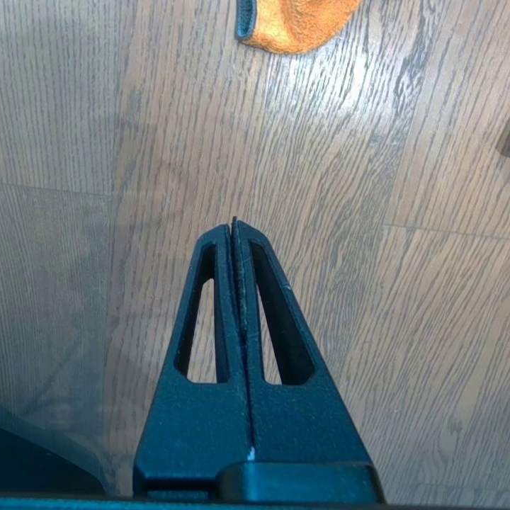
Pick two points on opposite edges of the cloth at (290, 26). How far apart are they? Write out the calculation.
Physical size ≈ 8.2 cm
Opposite edges: (236, 26), (342, 26)
Apparent size = 342 - 236 = 106 px
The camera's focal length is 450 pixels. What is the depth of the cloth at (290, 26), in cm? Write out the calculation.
Depth = focal length · physical size / apparent size = 450 · 8.2 / 106 = 34.8 cm
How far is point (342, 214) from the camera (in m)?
0.427
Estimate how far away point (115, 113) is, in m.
0.396
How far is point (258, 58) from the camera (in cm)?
37.8
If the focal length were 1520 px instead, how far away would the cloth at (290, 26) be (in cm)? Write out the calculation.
Depth = focal length · physical size / apparent size = 1520 · 8.2 / 106 = 117.6 cm
